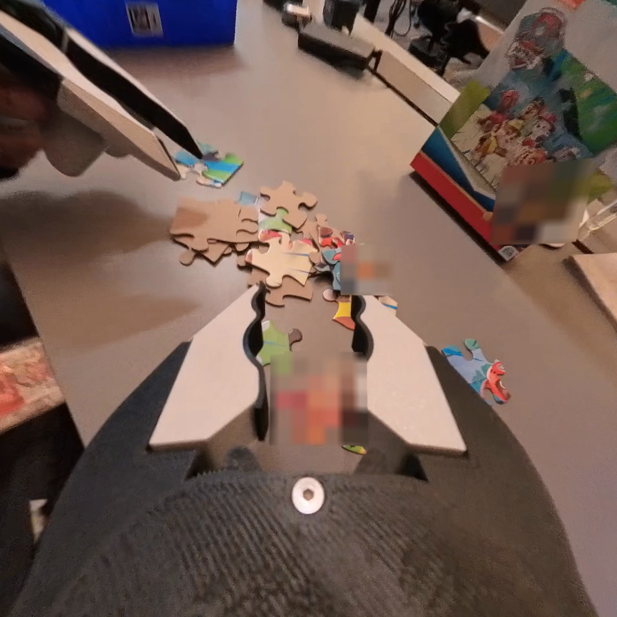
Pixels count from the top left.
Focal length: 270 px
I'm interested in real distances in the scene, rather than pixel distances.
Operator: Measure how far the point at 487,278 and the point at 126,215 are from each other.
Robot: 0.38 m
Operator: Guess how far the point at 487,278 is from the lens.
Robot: 0.31 m
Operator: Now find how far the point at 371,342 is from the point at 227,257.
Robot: 0.19 m
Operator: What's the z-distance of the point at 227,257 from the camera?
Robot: 0.25 m
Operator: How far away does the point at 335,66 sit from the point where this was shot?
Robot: 0.48 m
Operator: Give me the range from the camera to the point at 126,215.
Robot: 0.24 m
